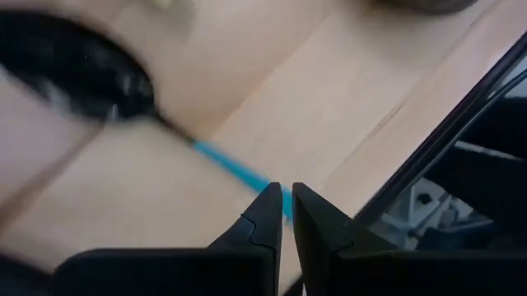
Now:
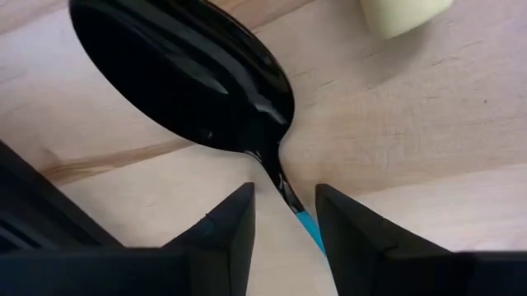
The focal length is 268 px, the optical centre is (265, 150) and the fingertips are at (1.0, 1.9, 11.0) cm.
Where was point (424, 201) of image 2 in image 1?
[262, 106]
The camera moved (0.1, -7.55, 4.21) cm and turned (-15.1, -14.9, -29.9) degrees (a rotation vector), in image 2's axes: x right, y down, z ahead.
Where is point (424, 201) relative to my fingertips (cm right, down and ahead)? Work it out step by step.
Same point in image 1: (262, 106)
Lens distortion: small
With the camera's turn undone = (262, 106) rotated by (15.1, 14.9, 29.9) degrees = (378, 52)
Parallax in y = 52 - 201 = -149 px
Pixels from centre = 52 - 150 = -98 px
Depth = (focal length · move down - pixels from centre · move ahead) / parallax = (268 · (-7.55) - (-98) · 4.21) / (-149) = (-2023.4 - (-412.58)) / (-149) = -1610.82 / (-149) = 10.8 cm
Right of the camera = (x - centre x) · depth / focal length = (424 - 265) · 10.8 / 268 = 6.4 cm
Down from the camera = (y - centre y) · depth / focal length = (201 - 150) · 10.8 / 268 = 2.1 cm
Offset = (right, down, depth) - fingertips = (6.4, 2.1, 10.8) - (1.0, 1.9, 11.0) = (5.4, 0.2, -0.2) cm
Is that point where the fingertips would close? no
